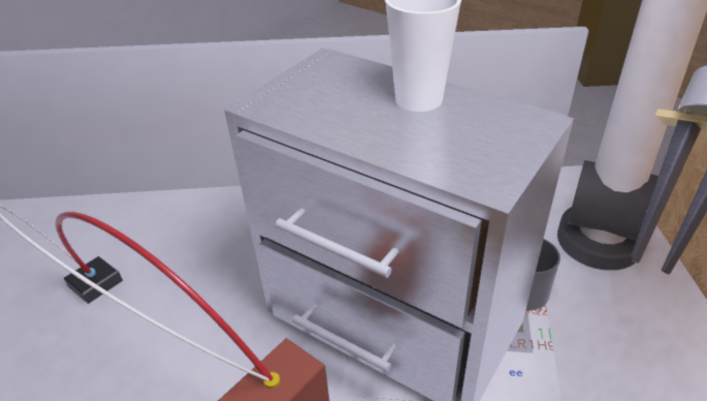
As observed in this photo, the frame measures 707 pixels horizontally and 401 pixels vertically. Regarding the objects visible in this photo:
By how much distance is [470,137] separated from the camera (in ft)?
1.901

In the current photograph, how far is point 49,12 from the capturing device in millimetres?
2555

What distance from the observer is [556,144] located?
568 millimetres

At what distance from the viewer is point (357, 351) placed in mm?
682

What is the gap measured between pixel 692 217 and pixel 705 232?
0.743 meters

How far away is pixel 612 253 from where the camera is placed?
87.2 cm

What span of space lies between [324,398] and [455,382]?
0.517 ft

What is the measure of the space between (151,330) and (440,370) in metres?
0.438

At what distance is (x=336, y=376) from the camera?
76.6cm

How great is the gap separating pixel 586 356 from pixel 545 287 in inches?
4.28

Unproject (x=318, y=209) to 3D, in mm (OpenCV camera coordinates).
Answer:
(-38, 10, 622)

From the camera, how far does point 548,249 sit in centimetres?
83.6

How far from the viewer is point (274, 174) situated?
0.632 meters

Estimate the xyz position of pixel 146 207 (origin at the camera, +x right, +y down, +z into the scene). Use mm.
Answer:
(-380, 13, 1062)

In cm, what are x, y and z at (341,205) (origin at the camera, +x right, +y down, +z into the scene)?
(-1.3, 0.5, 59.5)

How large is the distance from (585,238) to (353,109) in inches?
19.35

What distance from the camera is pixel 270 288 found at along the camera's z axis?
78.8 cm
